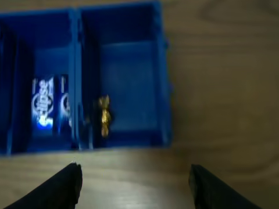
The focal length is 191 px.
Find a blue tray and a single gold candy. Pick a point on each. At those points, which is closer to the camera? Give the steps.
Blue tray: pixel (163, 87), depth: about 20.0 cm
Single gold candy: pixel (105, 116), depth: about 26.5 cm
Compare the depths: 20.0 < 26.5
Answer: blue tray
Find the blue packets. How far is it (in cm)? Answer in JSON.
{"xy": [48, 104], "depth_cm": 25.3}
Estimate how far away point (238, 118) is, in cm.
27.4
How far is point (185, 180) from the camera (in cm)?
26.0
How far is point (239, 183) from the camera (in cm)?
25.8
